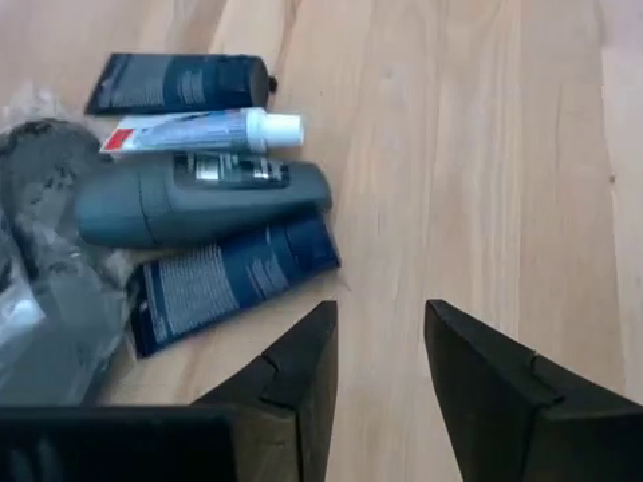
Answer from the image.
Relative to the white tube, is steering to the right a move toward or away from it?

away from

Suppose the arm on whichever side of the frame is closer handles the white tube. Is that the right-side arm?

no

